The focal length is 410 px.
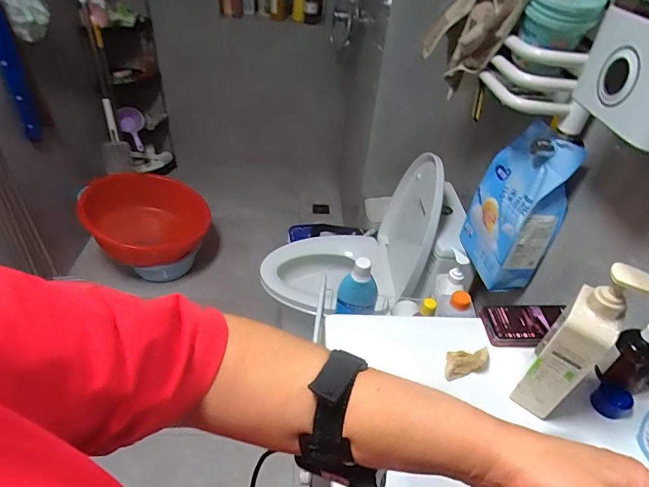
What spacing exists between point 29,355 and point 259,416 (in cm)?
14.3

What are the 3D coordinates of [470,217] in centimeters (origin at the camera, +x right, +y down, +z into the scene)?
(37.6, -6.6, 105.9)

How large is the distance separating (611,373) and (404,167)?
3.052ft

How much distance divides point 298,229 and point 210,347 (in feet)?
5.42

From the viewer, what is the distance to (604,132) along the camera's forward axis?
762 millimetres

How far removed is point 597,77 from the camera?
1.929ft

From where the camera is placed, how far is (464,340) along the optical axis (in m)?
0.74

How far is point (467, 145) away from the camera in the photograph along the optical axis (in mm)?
1325

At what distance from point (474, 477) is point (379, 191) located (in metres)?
1.44

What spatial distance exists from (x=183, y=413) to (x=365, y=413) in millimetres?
126

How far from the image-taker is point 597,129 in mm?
782

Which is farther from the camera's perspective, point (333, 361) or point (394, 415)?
point (333, 361)

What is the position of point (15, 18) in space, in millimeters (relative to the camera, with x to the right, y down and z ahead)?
(-1040, -757, 1380)

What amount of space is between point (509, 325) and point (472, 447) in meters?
0.50

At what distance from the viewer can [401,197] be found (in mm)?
1421

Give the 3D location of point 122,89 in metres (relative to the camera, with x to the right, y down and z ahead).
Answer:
(-1.069, -0.813, 2.167)

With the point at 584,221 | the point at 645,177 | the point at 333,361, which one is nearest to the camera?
the point at 333,361

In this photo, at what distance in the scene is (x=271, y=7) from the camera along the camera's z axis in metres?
2.00

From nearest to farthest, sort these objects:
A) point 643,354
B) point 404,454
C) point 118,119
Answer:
point 404,454, point 643,354, point 118,119

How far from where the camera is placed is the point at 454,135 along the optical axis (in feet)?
4.40

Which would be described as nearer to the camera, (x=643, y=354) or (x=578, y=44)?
(x=643, y=354)

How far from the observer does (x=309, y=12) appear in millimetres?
2049

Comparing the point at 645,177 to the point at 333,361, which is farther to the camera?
the point at 645,177
